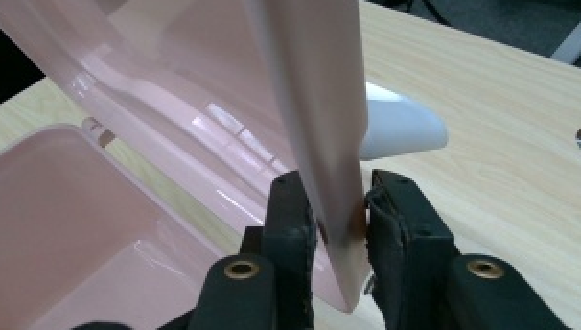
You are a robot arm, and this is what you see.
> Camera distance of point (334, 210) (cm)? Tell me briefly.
By my estimate, point (334, 210) is 8.8 cm from the camera.
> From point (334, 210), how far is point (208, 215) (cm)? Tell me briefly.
Between point (334, 210) and point (208, 215), the distance is 27.2 cm.
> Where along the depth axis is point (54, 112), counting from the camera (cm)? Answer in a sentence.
Seen from the camera, point (54, 112) lies at a depth of 47.4 cm.
